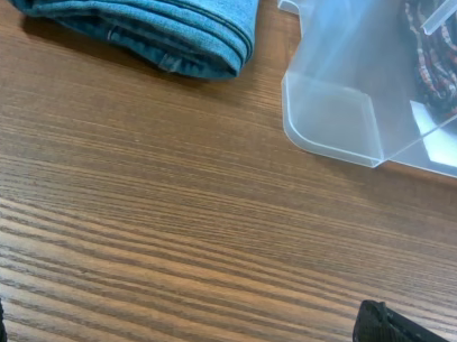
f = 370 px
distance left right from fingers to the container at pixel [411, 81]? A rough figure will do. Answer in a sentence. Lining my fingers up with the container at pixel [411, 81] takes a sideways move of 13 centimeters to the right.
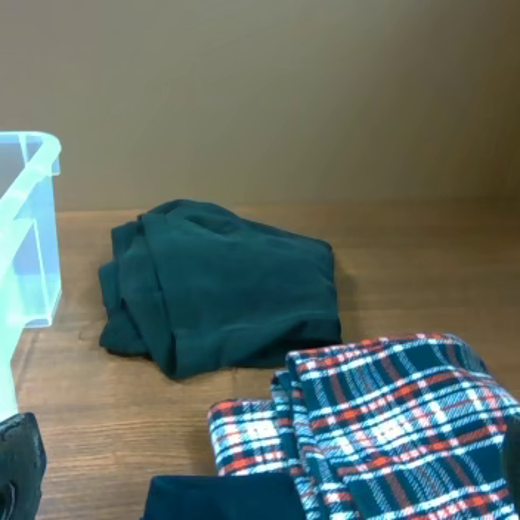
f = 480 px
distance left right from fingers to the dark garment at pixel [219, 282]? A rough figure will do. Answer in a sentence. Lining my fingers up with the dark garment at pixel [219, 282] takes a sideways move of 5 centimeters to the left.
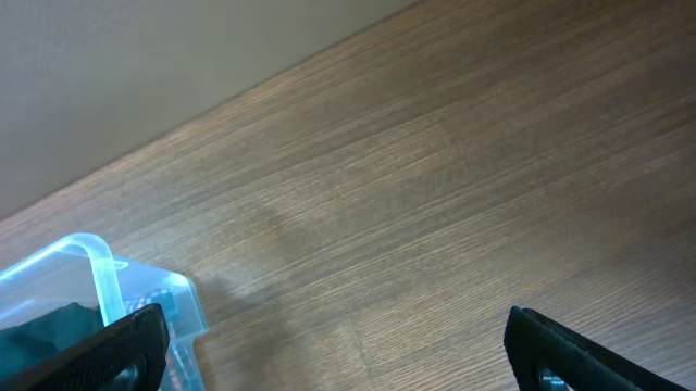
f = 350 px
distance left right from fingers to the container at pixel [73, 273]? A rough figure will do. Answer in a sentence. Lining my fingers up with the container at pixel [73, 273] takes a sideways move of 22 centimeters to the left.
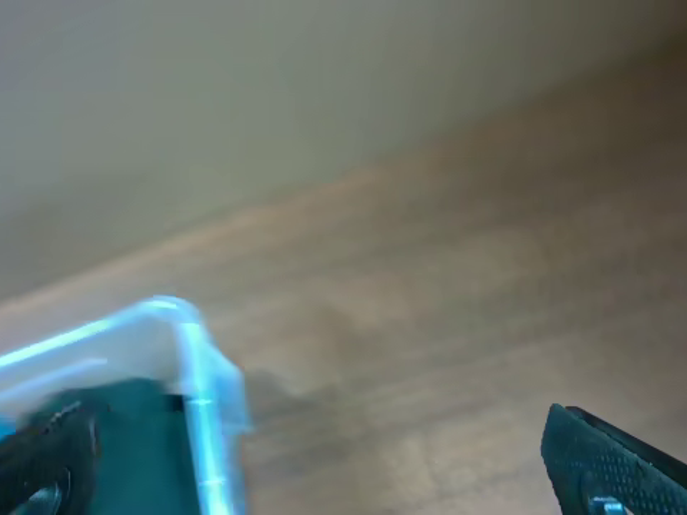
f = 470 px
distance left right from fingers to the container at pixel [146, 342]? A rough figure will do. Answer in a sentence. Lining my fingers up with the container at pixel [146, 342] takes a sideways move of 15 centimeters to the left.
